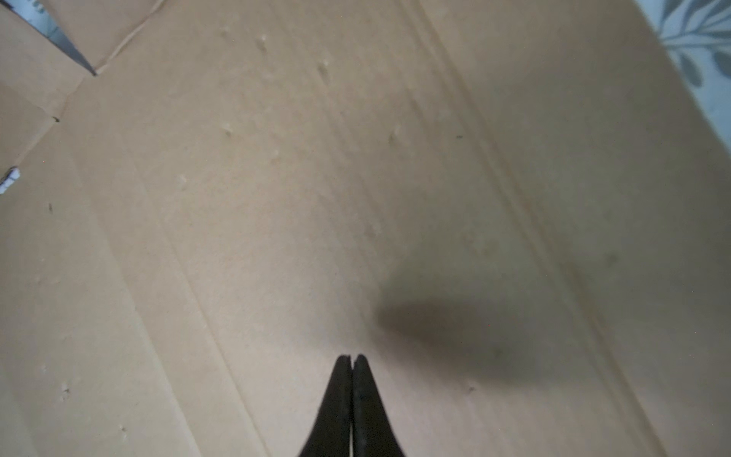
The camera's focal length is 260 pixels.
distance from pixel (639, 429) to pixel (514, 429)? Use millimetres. approximately 42 millimetres
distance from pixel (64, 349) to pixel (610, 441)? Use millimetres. approximately 306 millimetres
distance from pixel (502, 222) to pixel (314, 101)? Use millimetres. approximately 95 millimetres
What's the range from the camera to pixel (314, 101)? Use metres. approximately 0.118 metres
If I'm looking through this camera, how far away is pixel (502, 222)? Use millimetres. approximately 102 millimetres
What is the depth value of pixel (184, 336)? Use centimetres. approximately 14.6 centimetres
